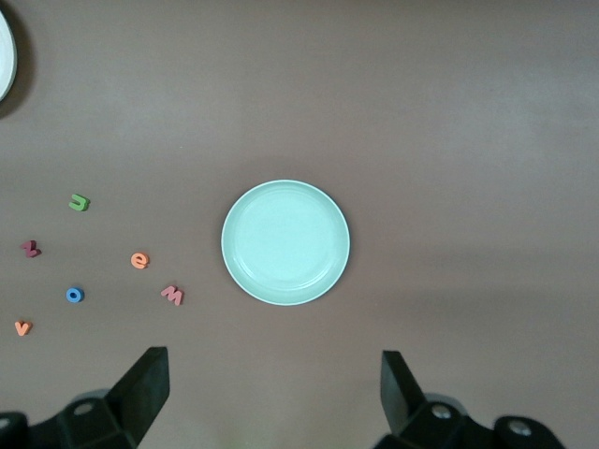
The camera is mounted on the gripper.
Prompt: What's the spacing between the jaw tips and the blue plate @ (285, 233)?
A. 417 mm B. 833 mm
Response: A

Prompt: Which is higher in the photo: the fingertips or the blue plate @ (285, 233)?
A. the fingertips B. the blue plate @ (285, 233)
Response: B

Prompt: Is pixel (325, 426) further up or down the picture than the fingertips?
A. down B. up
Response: A

